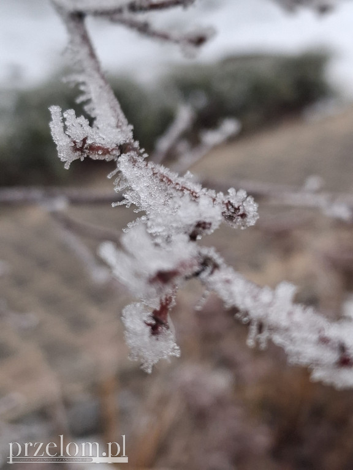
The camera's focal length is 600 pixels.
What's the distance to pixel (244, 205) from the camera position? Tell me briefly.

4.5 inches from the camera.

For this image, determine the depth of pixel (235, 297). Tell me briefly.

Around 4.6 inches.

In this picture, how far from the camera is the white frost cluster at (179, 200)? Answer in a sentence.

It's roughly 4.5 inches from the lens.

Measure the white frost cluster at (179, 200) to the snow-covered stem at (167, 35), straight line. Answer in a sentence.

They're about 2.8 inches apart.

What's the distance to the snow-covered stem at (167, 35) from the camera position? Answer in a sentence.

It's roughly 6.4 inches from the lens.

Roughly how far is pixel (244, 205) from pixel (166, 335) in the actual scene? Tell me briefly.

Approximately 1.1 inches.

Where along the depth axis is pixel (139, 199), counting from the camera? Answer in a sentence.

It's roughly 4.5 inches from the lens.

